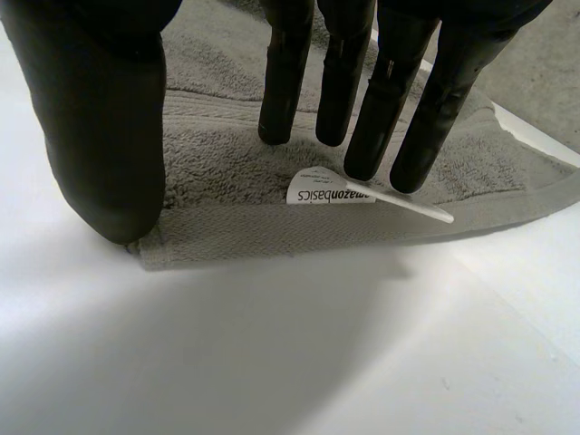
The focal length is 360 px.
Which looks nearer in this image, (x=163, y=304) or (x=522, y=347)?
(x=163, y=304)

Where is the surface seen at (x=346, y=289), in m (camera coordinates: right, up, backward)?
(0.021, -0.026, -0.124)

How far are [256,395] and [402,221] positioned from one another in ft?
0.351

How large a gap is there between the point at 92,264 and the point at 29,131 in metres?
0.063

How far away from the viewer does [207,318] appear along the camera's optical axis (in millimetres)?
99

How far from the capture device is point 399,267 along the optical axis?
0.466ft

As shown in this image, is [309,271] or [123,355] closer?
[123,355]

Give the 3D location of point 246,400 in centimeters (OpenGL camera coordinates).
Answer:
(-1.0, -4.6, -8.9)

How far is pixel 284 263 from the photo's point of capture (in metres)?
0.122

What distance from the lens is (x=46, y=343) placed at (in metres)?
0.083

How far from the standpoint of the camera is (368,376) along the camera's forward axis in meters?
0.103

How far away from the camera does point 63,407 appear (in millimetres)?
77

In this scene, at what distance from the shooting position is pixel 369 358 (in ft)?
0.353

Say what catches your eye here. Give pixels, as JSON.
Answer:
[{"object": "label", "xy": [331, 190]}]

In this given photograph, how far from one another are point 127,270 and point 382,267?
9.1cm

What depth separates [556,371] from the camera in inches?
5.23

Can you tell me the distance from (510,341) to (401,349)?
53mm

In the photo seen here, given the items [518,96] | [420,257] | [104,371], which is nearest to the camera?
[104,371]
